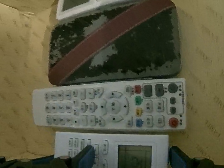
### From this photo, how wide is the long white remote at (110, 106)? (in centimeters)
4.5 cm

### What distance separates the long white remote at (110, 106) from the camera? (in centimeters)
16.5 cm

